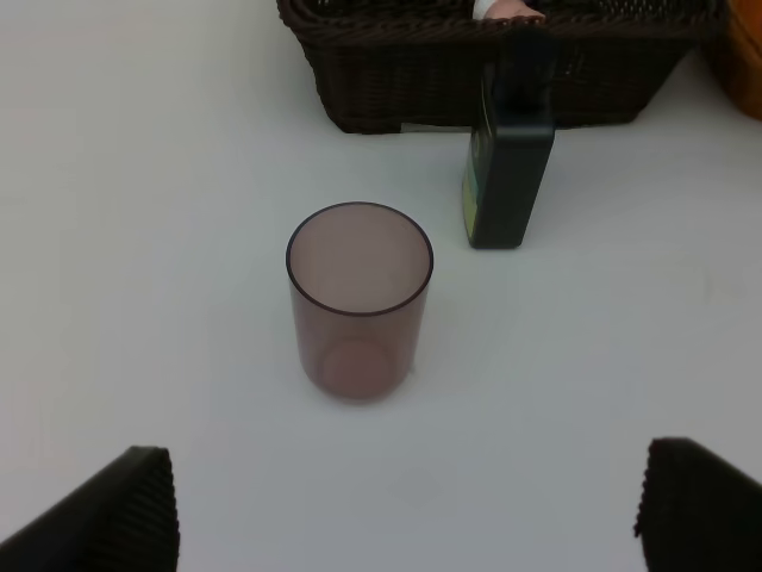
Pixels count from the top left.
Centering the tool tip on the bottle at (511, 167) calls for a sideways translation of 0.068 meters right.
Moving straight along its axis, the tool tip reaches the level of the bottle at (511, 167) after 0.297 meters.
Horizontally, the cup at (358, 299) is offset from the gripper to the left.
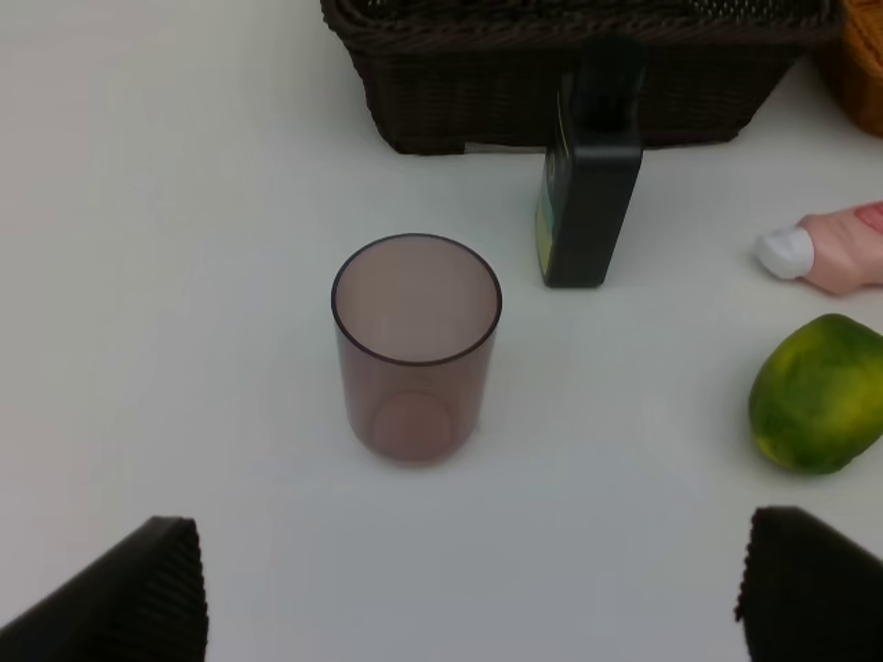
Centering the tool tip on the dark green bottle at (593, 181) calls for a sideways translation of 0.073 meters right.
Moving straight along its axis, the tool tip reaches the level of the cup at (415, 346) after 0.268 meters.
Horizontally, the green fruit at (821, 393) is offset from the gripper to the right.
